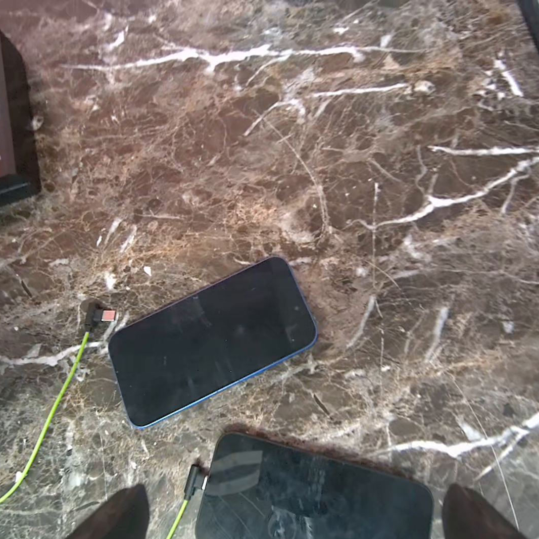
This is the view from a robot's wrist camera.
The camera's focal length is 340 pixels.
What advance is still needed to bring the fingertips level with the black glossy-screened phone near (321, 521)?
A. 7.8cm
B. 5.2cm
A. 7.8cm
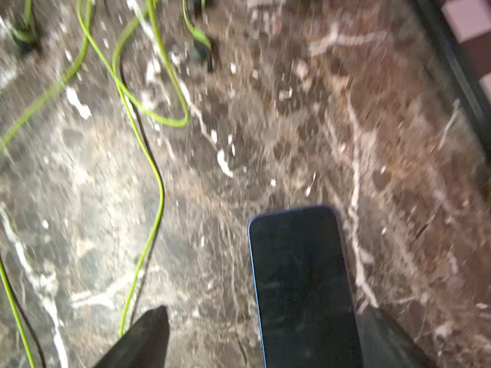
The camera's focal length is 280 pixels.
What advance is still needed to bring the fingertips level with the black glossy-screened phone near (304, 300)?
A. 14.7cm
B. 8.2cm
B. 8.2cm
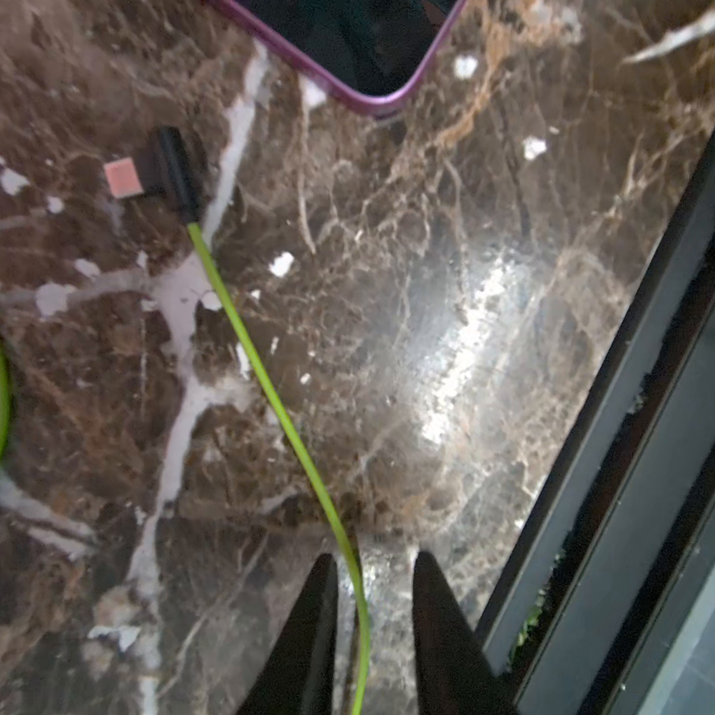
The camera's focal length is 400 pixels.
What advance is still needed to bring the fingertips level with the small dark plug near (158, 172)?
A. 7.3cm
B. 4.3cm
B. 4.3cm
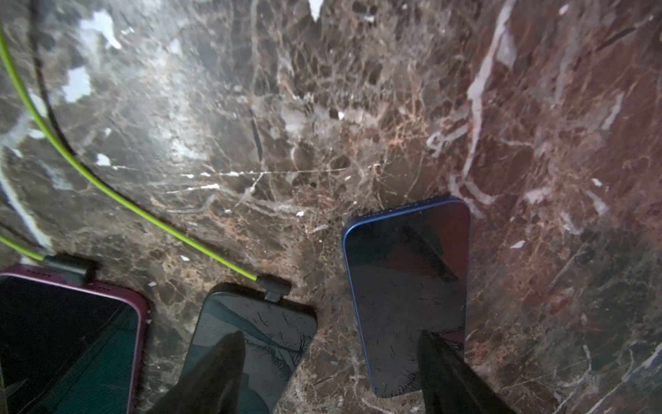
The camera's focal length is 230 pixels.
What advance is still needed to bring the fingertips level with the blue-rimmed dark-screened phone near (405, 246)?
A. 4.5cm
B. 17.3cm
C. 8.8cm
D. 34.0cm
A. 4.5cm
